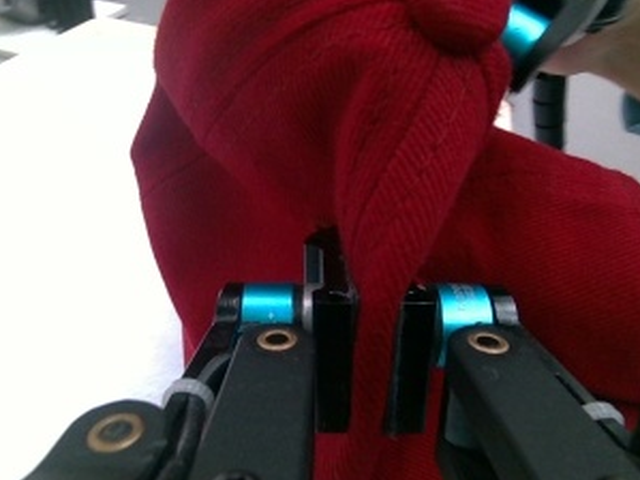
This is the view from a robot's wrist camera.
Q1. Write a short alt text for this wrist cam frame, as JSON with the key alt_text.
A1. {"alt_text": "Black gripper jaws closed around a fold of dark red fabric, with a bright white surface to the left"}

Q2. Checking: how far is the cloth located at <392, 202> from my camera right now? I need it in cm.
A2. 8.2 cm.

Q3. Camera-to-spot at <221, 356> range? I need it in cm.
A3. 7.7 cm.

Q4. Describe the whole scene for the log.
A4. A black gripper with bright blue parts has a bunched fold of dark red ribbed fabric between its jaws. A bright white surface fills the left side, and another blue and black piece of hardware shows at the top right with part of a hand or arm near it. The background is grey and blurry.

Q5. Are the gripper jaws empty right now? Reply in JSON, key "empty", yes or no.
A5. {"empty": "no"}

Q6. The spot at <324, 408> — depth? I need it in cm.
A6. 8.7 cm.

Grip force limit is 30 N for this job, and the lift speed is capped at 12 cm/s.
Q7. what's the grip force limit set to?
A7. 30 N

